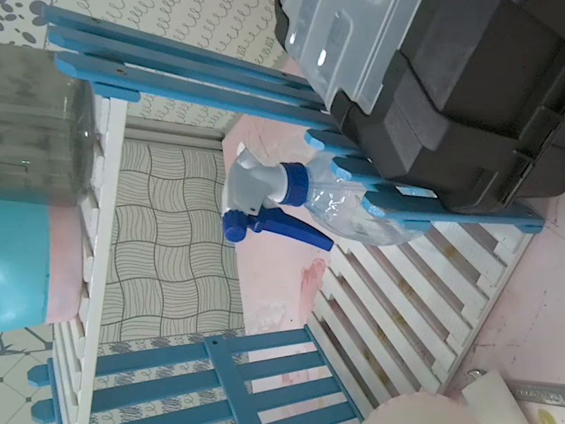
**Am I right that point (437, 269) is closer to the camera than point (519, 132), or not? (yes/no)**
No

**Distance of point (411, 365) from the lens in inches?**
16.8 inches

**Can you tell how far point (145, 210) is from the camera in inches?**
34.7 inches

